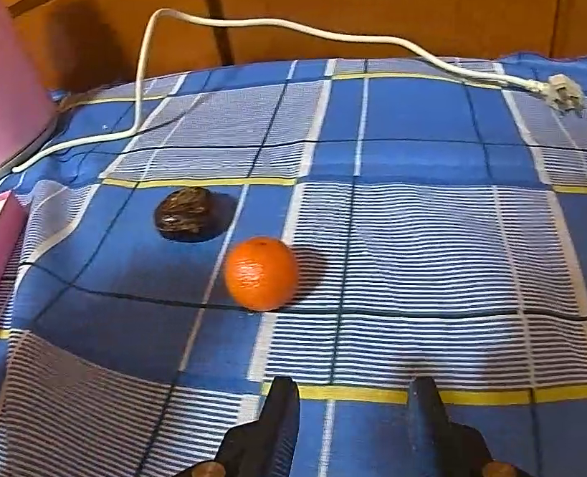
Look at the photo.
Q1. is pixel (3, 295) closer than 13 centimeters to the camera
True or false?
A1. False.

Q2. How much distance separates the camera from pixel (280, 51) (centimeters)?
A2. About 48 centimeters from the camera.

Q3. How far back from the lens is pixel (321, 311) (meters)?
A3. 0.23 meters.

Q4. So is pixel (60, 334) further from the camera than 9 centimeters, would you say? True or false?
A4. True.

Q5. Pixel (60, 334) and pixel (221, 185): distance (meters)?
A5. Roughly 0.16 meters.

